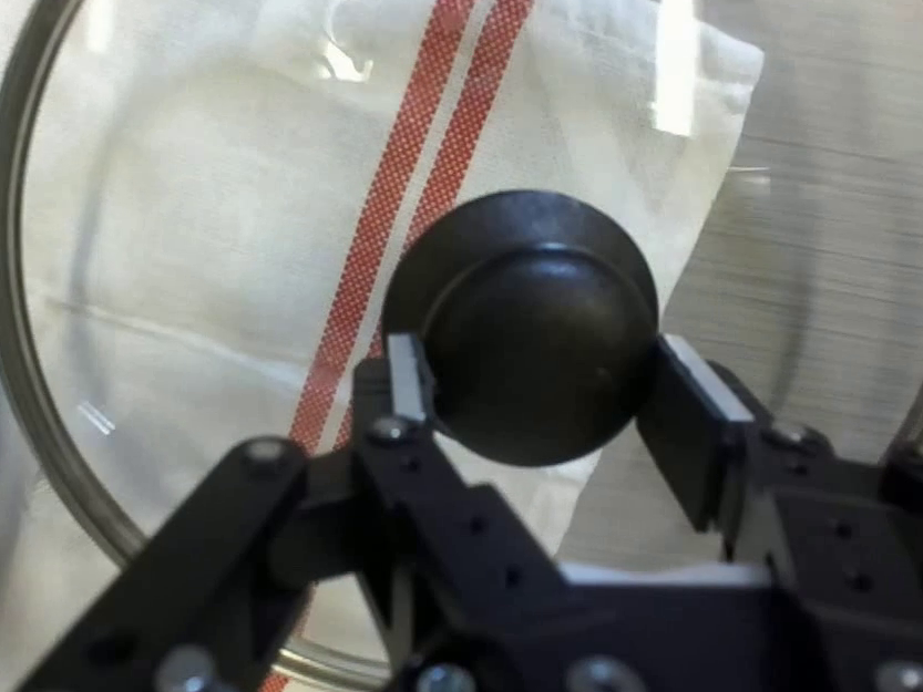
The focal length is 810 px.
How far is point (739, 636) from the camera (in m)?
0.088
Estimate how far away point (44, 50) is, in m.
0.188
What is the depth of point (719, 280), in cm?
23.5
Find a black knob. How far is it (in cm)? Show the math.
Location: (543, 341)
Opposite edges: (456, 208), (606, 442)
Size in pixels = √((606 - 456)² + (442 - 208)²) = 278 px
Actual size ≈ 5.6 cm
Distance from the camera = focal length · actual size / size in pixels = 810 · 5.6 / 278 = 16.3 cm
